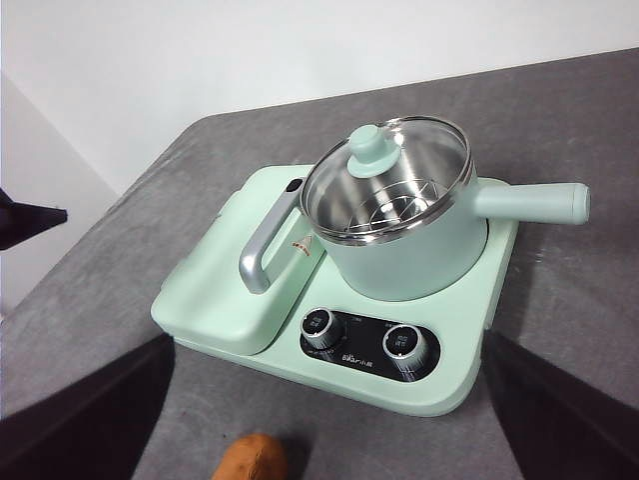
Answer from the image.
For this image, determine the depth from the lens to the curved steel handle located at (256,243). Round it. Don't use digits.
forty-five centimetres

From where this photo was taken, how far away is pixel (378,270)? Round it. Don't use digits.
thirty-nine centimetres

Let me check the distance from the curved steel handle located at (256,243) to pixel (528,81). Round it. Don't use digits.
forty-eight centimetres

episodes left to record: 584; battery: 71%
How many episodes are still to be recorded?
584 episodes

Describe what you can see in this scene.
A mint-green cooking appliance with two dials on a black panel sits on a dark grey surface, with a matching glass-lidded pot on its right side and a closed cover with a silver handle on its left. An orange-brown object is partly visible at the bottom of the view, and a pale wall is behind. Dark blurry shapes show at the lower corners, and a dark pointed object pokes in at the left edge.

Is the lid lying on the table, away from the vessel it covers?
No, it's on the pot.

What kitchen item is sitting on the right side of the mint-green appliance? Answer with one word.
Pot

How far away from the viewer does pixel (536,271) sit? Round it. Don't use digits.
forty-four centimetres

